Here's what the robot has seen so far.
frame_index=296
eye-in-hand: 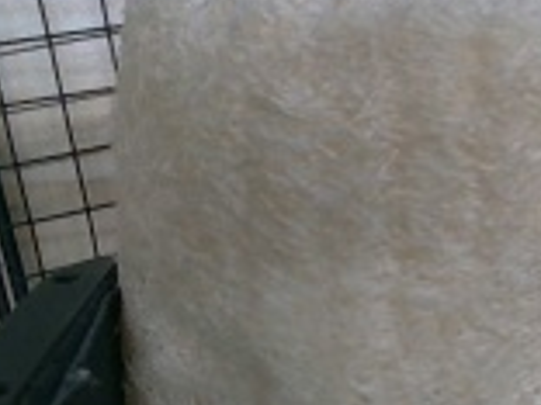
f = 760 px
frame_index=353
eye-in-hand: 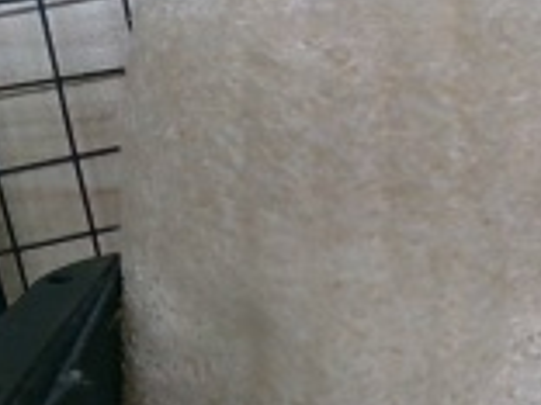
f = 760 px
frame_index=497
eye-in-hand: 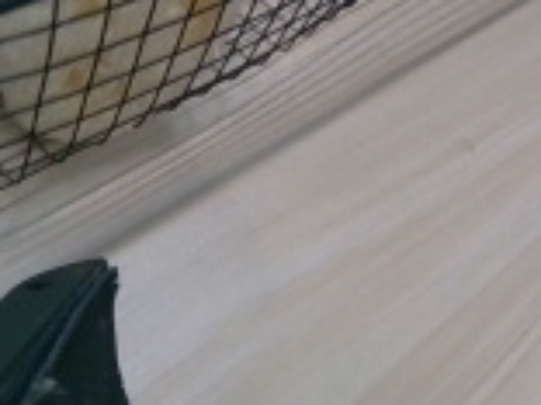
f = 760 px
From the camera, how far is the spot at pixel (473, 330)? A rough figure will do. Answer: 0.24 m
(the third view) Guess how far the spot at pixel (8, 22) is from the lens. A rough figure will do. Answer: 0.17 m
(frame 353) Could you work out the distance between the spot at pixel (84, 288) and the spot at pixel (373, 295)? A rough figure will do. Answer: 0.04 m
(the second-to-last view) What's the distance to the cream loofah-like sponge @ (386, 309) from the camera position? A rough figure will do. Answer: 0.07 m
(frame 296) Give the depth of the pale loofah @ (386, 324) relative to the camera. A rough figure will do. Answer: 0.07 m
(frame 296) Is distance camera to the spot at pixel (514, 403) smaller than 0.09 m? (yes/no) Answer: yes
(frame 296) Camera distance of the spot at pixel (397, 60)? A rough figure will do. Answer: 0.07 m
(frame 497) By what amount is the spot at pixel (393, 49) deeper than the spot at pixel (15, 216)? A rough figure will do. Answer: 0.09 m
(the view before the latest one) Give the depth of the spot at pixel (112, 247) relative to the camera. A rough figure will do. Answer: 0.14 m
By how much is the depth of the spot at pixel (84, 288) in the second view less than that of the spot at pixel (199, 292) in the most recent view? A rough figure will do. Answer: 0.12 m
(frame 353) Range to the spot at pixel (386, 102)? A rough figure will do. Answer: 0.07 m
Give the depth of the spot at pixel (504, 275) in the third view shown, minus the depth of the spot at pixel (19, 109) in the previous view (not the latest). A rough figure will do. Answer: 0.13 m
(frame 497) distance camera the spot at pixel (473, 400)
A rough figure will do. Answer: 0.23 m
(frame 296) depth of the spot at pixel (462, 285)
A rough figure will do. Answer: 0.07 m
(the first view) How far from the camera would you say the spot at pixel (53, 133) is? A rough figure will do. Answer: 0.17 m
